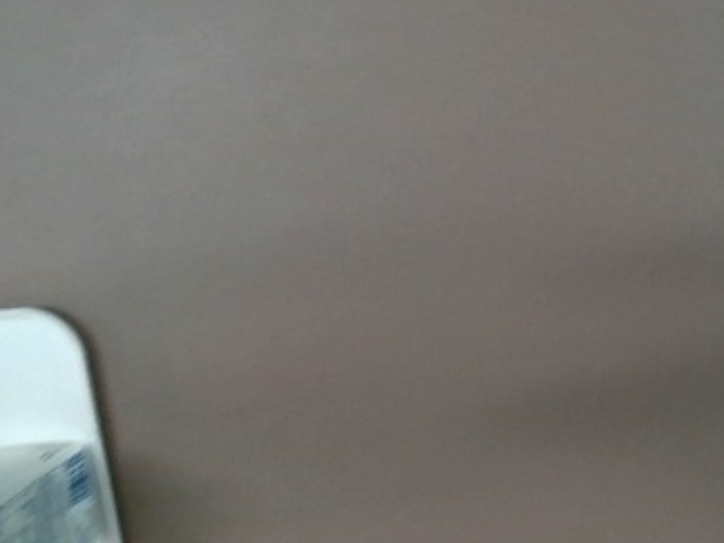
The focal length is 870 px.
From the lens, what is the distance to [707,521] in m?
0.525

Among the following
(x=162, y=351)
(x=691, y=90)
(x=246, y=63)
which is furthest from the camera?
(x=162, y=351)

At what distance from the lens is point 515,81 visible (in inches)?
19.70

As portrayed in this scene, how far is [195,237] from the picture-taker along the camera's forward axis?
0.544 m

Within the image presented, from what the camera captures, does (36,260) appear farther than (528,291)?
Yes

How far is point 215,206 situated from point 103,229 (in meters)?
0.072

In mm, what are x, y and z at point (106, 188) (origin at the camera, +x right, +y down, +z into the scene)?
(-154, -49, 547)

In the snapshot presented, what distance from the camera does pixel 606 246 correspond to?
19.98 inches

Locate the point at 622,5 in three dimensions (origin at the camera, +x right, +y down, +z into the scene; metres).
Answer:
(0.147, -0.150, 0.485)

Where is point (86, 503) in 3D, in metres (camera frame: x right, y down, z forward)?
(-0.175, 0.149, 0.561)

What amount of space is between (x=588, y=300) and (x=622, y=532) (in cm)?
15.5

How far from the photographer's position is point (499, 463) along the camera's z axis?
53.9 centimetres

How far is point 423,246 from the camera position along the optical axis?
1.719ft

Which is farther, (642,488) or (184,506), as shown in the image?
(184,506)

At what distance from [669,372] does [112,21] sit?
15.42 inches

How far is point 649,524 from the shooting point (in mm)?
531

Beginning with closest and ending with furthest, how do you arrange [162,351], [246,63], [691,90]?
[691,90] < [246,63] < [162,351]

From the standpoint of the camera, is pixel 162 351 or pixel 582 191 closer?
pixel 582 191

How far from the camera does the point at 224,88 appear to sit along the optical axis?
0.526m

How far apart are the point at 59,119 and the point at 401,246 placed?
218mm

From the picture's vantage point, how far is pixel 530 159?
50.6 centimetres

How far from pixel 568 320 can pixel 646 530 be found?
149 millimetres

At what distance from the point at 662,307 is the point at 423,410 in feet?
0.526
